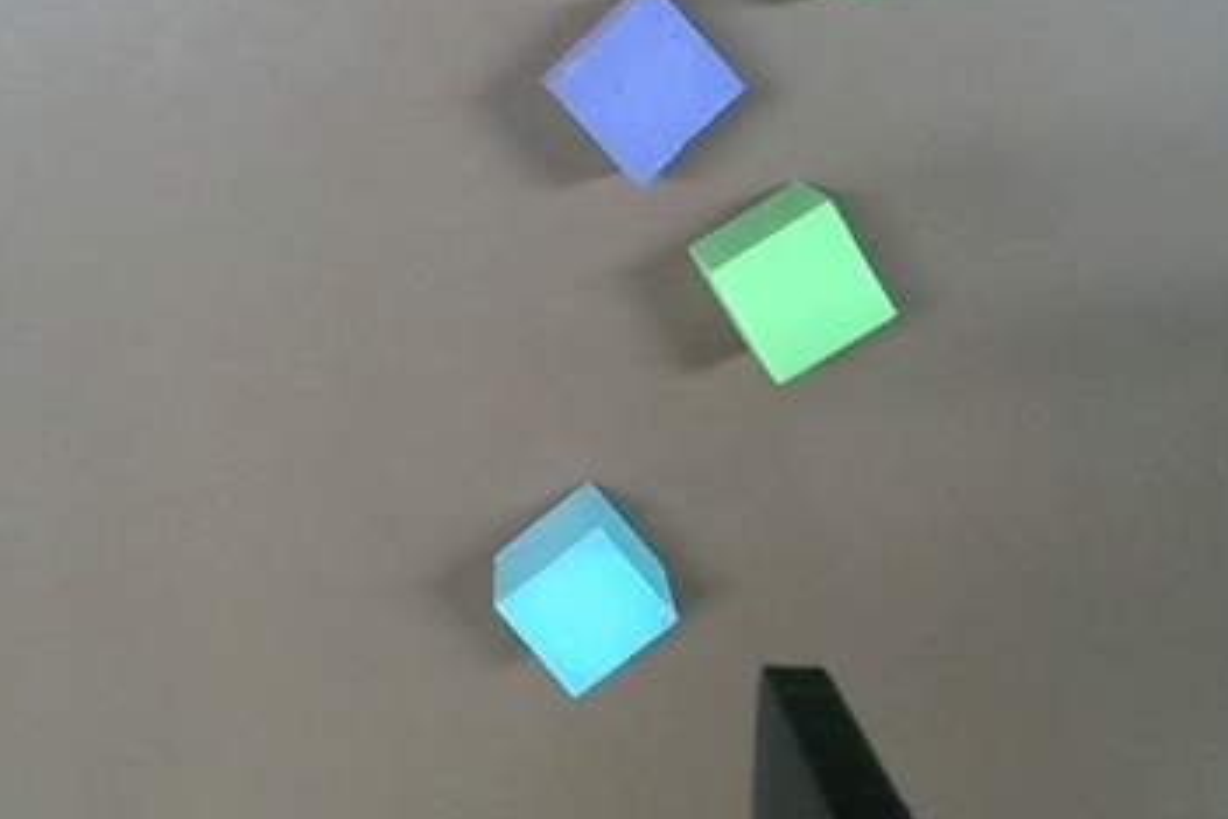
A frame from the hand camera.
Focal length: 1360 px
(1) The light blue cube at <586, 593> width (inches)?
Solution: 2.7
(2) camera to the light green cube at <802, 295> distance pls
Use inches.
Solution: 23.1
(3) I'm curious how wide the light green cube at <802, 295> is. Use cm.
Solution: 6.1
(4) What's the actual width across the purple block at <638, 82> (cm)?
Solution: 6.2
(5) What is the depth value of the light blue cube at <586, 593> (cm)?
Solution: 61.4
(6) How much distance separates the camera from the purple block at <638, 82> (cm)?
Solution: 57.5
